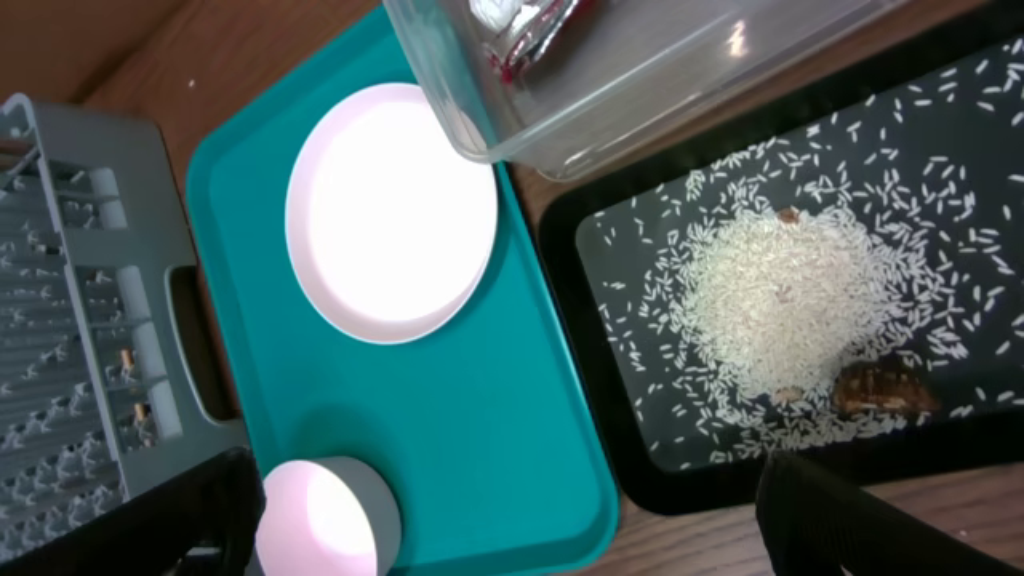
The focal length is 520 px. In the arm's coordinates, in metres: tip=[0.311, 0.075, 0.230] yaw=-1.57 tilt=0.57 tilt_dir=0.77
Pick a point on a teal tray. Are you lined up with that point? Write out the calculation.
Teal tray: pixel (453, 407)
Going straight down, the gripper lands at: (667, 333)
Offset right in the picture: about -0.149 m
Offset up in the picture: about -0.062 m
Picture right, in the arm's axes = (cos(yaw), sin(yaw)) = (cos(-1.57), sin(-1.57)) = (0.001, -1.000)
Picture up, in the arm's axes = (-sin(yaw), cos(yaw)) = (1.000, 0.001)
Move = offset right * picture right + offset up * picture up = -0.149 * (0.001, -1.000) + (-0.062) * (1.000, 0.001) = (-0.062, 0.149) m
Goal = tip + move = (0.311, 0.075) + (-0.062, 0.149) = (0.249, 0.224) m
Distance to move = sqrt((-0.062)^2 + 0.149^2) = 0.161 m
Lined up (within 0.02 m)? 0.161 >= 0.02, so no
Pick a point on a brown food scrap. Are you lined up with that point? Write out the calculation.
Brown food scrap: pixel (884, 386)
Going straight down, the gripper lands at: (667, 333)
Offset right in the picture: about 0.105 m
Offset up in the picture: about -0.018 m
Picture right, in the arm's axes = (cos(yaw), sin(yaw)) = (cos(-1.57), sin(-1.57)) = (0.001, -1.000)
Picture up, in the arm's axes = (-sin(yaw), cos(yaw)) = (1.000, 0.001)
Move = offset right * picture right + offset up * picture up = 0.105 * (0.001, -1.000) + (-0.018) * (1.000, 0.001) = (-0.018, -0.105) m
Goal = tip + move = (0.311, 0.075) + (-0.018, -0.105) = (0.293, -0.030) m
Distance to move = sqrt((-0.018)^2 + (-0.105)^2) = 0.107 m
Lined up (within 0.02 m)? 0.107 >= 0.02, so no
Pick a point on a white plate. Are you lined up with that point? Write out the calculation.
White plate: pixel (392, 200)
Going straight down, the gripper lands at: (667, 333)
Offset right in the picture: about -0.201 m
Offset up in the picture: about 0.089 m
Picture right, in the arm's axes = (cos(yaw), sin(yaw)) = (cos(-1.57), sin(-1.57)) = (0.001, -1.000)
Picture up, in the arm's axes = (-sin(yaw), cos(yaw)) = (1.000, 0.001)
Move = offset right * picture right + offset up * picture up = -0.201 * (0.001, -1.000) + 0.089 * (1.000, 0.001) = (0.089, 0.201) m
Goal = tip + move = (0.311, 0.075) + (0.089, 0.201) = (0.400, 0.276) m
Distance to move = sqrt(0.089^2 + 0.201^2) = 0.220 m
Lined up (within 0.02 m)? 0.220 >= 0.02, so no
